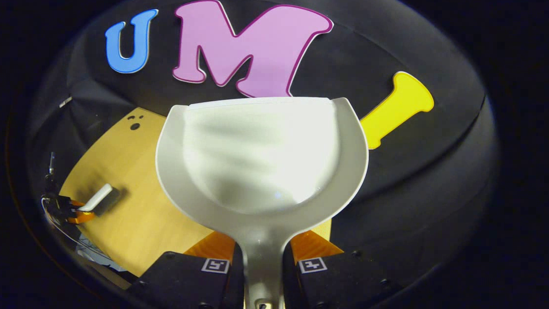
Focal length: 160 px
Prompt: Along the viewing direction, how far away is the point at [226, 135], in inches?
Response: It's 7.0 inches away.

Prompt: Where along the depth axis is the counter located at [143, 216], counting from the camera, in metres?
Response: That's 0.309 metres.

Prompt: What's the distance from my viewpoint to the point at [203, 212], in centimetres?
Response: That's 12.6 centimetres.

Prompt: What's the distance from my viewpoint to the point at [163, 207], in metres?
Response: Approximately 0.360 metres.

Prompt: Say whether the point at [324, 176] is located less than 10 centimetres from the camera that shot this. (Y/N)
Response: N

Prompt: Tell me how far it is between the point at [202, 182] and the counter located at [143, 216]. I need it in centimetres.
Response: Around 38.1 centimetres.

